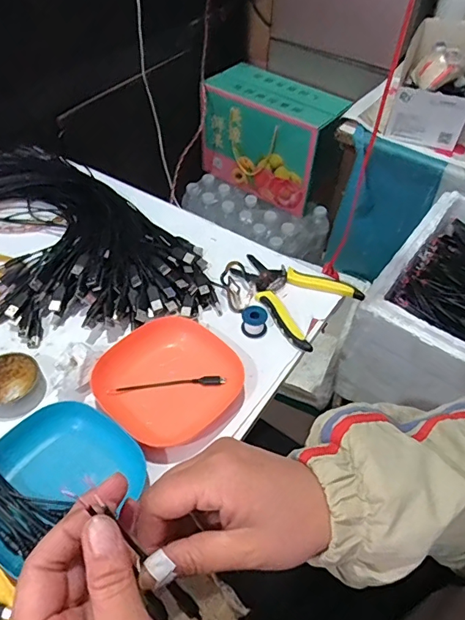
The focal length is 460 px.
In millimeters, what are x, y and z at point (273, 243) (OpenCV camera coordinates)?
(97, -158, 1103)

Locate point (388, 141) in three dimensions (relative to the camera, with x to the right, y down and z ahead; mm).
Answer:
(267, -289, 794)

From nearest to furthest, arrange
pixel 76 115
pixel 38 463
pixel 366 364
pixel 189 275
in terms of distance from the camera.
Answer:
1. pixel 38 463
2. pixel 189 275
3. pixel 366 364
4. pixel 76 115

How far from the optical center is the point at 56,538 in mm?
223

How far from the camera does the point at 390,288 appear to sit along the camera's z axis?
0.624 metres

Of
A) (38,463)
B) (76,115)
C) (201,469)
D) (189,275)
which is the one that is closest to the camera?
(201,469)

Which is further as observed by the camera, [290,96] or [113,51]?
[290,96]

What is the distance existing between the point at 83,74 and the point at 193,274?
48.2 cm

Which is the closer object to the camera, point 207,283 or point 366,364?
point 207,283

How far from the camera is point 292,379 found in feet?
3.594

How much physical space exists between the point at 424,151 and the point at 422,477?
0.682 metres

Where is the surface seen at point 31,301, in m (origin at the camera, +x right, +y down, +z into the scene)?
(-0.237, -0.010, 0.546)

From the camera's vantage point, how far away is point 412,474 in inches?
10.41

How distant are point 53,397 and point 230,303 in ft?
0.753

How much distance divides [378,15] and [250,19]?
1.094ft

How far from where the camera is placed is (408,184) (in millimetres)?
828

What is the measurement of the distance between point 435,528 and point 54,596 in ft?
0.648

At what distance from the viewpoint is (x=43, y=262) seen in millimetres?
589

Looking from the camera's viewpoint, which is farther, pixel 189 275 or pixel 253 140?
pixel 253 140

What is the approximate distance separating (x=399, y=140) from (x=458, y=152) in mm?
100

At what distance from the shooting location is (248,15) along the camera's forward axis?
3.425ft

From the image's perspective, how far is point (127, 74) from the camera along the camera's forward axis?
84.7cm

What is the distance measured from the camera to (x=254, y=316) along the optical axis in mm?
536
